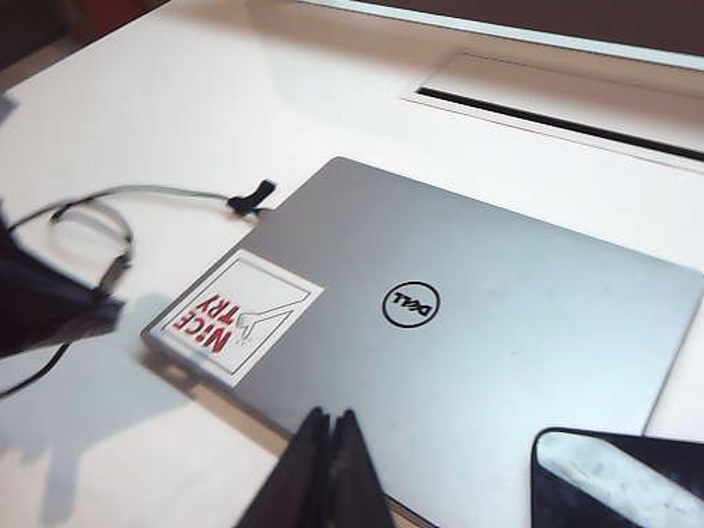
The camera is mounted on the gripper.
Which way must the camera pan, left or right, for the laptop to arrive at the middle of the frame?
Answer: Right
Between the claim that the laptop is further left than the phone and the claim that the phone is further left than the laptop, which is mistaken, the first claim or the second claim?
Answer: The second claim
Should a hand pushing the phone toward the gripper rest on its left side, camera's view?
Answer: No
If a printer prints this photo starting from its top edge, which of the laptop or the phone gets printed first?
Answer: The laptop
